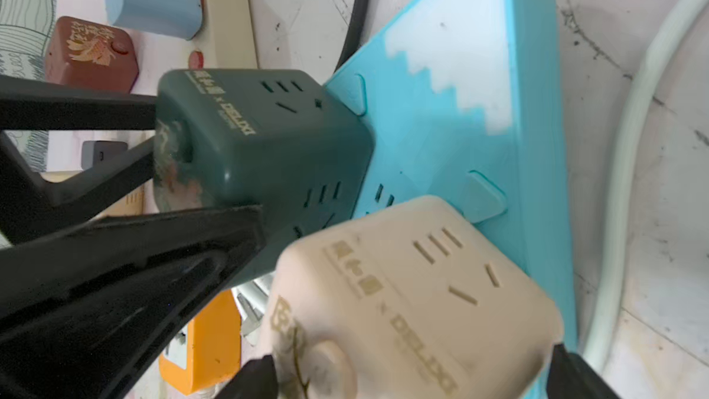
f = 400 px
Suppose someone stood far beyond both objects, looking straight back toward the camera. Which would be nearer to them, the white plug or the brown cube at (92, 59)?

The brown cube.

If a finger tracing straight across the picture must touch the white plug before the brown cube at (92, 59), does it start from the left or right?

Right.

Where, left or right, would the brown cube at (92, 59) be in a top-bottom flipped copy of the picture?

Left.

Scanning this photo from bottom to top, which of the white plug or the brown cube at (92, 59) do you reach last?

The brown cube.

